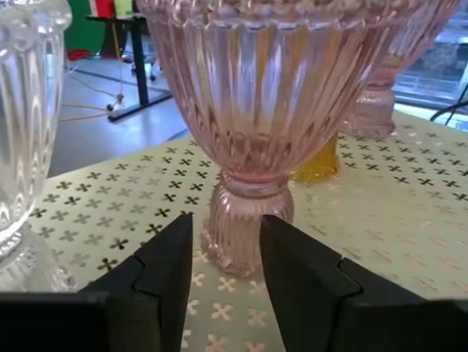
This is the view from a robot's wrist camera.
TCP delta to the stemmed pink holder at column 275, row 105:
Right 9 millimeters, then up 43 millimeters, then back 18 millimeters.
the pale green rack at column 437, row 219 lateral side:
Right.
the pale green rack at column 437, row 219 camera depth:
140 millimeters.
